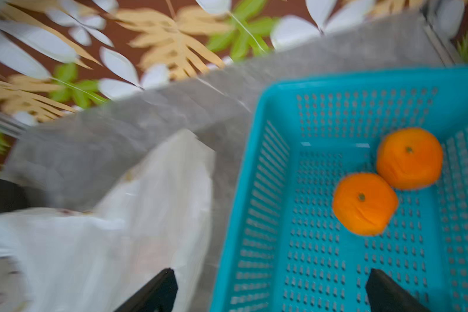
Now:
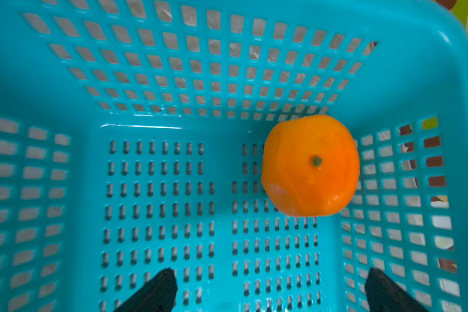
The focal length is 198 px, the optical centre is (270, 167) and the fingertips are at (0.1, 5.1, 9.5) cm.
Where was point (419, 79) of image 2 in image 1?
out of view
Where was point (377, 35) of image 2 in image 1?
[436, 84]
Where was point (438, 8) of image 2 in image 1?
out of view
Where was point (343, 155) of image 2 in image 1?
[428, 146]
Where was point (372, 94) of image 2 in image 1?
[447, 113]
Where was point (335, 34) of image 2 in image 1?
[412, 88]
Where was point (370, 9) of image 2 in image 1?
[423, 76]
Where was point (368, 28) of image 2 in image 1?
[429, 82]
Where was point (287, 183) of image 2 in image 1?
[390, 162]
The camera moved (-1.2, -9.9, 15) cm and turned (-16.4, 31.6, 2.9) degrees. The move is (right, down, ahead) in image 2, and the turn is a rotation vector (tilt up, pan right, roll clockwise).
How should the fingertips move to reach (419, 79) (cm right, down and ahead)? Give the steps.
Same point in image 1: out of view, so can't triangulate
Depth ≈ 11.4 cm
Right of the camera ≈ 8.6 cm
Down from the camera ≈ -4.7 cm
Offset = (right, down, depth) − fingertips = (8.6, -4.7, 11.4) − (0.1, 5.1, 9.5) = (8.5, -9.8, 1.9) cm
Between the fingers? no
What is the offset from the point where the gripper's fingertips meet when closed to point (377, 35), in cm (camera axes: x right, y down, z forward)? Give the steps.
Same point in image 1: (436, 84)
Lens distortion: small
Without the rotation = (436, 84) rotated by (16.4, -31.6, -2.9) degrees = (306, 33)
Disparity in x = 306 − 377 = -71 px
Pixels from centre = 306 − 270 = 36 px
Depth = (focal length × move right − pixels from centre × move ahead) ÷ disparity = (198 × (-1.2) − 36 × 15) ÷ (-71) = (-237.6 − 540) ÷ (-71) = -777.6 ÷ (-71) = 11.0 cm
Right of the camera ≈ 6.0 cm
Down from the camera ≈ -6.8 cm
Offset = (right, down, depth) − fingertips = (6.0, -6.8, 11.0) − (0.1, 5.1, 9.5) = (5.9, -11.9, 1.5) cm
Between the fingers? no
